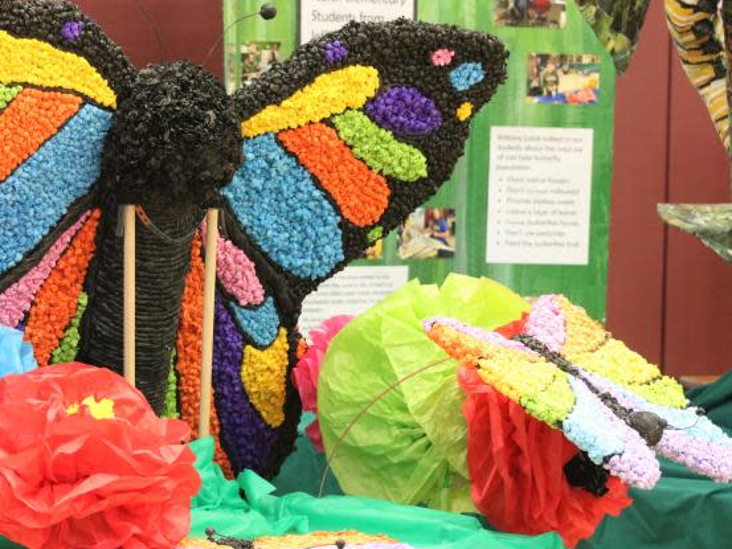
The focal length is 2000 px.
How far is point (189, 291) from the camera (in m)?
3.299
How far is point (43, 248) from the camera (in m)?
3.124
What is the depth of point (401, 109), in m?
3.320
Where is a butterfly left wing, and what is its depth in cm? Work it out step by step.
Pixel: (324, 199)
Edge pixels: (217, 437), (420, 24)
Span in the image = √((420 - 217)² + (437 - 24)²) = 460 px
Real span ≈ 76.6 cm
Depth = focal length · real span / span in the image = 2000 · 76.6 / 460 = 333.0 cm
